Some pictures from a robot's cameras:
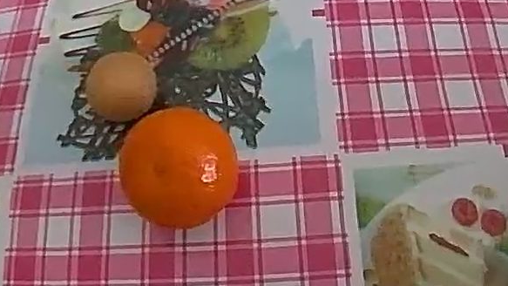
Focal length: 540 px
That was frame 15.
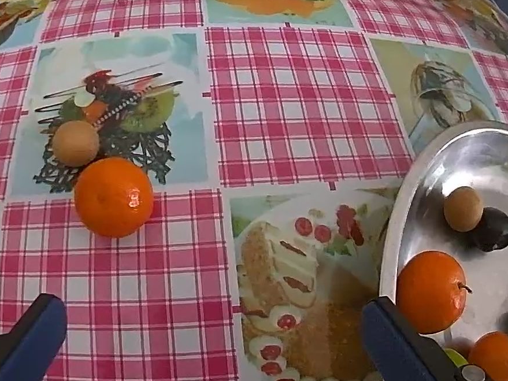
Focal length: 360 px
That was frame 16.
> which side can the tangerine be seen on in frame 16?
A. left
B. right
A. left
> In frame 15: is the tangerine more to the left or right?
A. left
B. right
A. left
